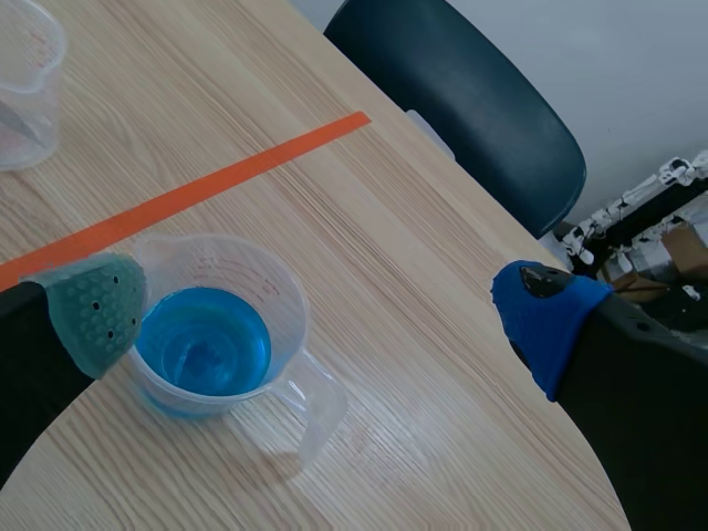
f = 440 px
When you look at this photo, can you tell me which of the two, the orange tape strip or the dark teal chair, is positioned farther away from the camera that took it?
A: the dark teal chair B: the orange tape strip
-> A
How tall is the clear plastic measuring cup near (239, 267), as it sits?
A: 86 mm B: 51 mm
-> A
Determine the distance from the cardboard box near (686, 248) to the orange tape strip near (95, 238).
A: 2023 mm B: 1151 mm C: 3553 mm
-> A
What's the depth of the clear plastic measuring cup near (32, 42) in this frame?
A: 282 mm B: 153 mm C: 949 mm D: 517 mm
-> A
